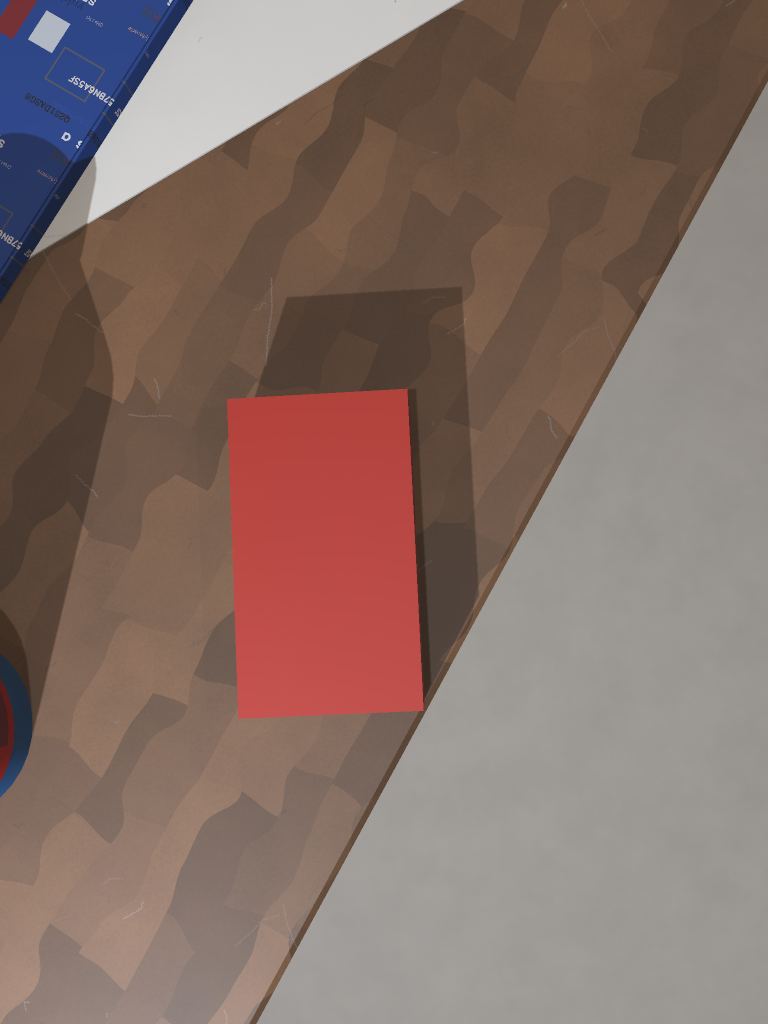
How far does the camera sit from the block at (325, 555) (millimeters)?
303
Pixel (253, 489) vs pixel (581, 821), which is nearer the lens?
pixel (253, 489)
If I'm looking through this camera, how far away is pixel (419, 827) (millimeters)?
1230
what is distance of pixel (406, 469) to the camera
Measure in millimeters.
304
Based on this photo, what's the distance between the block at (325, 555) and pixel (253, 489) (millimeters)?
28
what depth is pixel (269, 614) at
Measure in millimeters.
302
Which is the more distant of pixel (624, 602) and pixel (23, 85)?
pixel (624, 602)
